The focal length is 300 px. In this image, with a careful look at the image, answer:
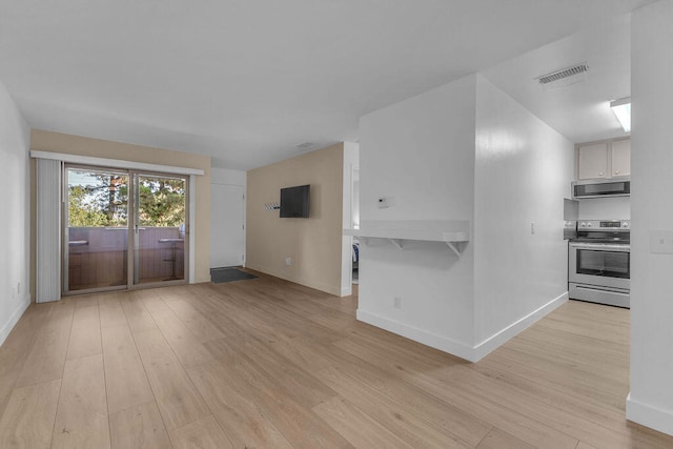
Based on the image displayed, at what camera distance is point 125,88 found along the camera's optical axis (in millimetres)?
2871

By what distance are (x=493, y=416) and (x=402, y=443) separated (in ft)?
2.12

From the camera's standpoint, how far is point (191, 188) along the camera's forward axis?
5352 mm

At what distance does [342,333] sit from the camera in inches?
123

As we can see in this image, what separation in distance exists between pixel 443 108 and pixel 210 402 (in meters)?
2.95

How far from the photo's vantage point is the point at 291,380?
2.21 m

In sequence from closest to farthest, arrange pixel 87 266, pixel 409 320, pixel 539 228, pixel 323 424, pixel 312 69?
pixel 323 424 < pixel 312 69 < pixel 409 320 < pixel 539 228 < pixel 87 266

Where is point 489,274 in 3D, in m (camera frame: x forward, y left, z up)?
(2.71, -1.37, -0.45)

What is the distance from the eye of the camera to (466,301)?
2580 millimetres

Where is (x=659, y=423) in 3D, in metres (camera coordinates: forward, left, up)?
(1.70, -1.82, -1.12)

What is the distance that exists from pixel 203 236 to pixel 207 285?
894mm

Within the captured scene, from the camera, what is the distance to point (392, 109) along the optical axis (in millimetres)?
3213

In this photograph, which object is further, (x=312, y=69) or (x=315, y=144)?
(x=315, y=144)

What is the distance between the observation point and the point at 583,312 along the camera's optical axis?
3842mm

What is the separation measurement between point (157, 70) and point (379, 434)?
3133mm

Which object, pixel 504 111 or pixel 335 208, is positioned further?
pixel 335 208

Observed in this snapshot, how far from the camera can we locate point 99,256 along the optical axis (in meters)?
4.70

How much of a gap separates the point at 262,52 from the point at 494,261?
2.64 m

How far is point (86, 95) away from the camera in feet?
9.89

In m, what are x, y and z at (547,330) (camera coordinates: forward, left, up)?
(3.23, -2.25, -1.13)

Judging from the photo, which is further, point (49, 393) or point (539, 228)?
point (539, 228)

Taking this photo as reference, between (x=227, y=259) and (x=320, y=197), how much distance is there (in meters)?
3.35

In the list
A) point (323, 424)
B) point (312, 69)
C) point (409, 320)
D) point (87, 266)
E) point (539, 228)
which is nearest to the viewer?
point (323, 424)
